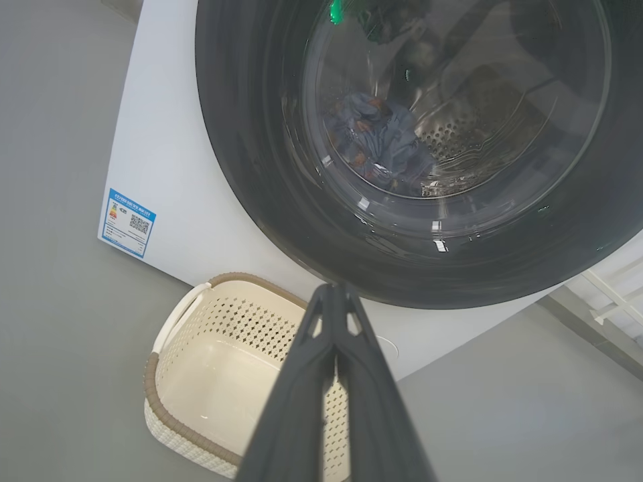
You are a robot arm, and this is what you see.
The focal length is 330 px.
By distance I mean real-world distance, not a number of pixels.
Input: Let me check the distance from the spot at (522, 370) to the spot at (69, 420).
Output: I get 40.4 in.
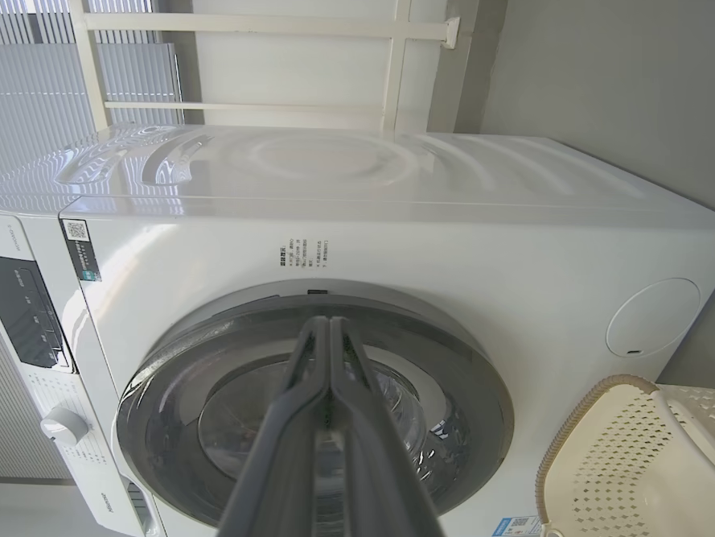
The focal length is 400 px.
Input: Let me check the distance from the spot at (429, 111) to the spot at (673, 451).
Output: I get 35.5 in.
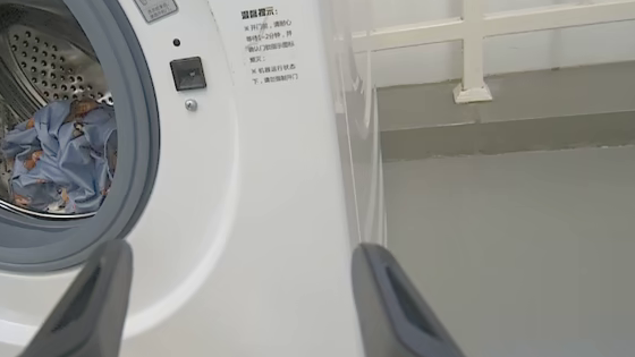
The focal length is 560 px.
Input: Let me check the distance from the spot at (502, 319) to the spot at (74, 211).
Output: I get 21.3 in.
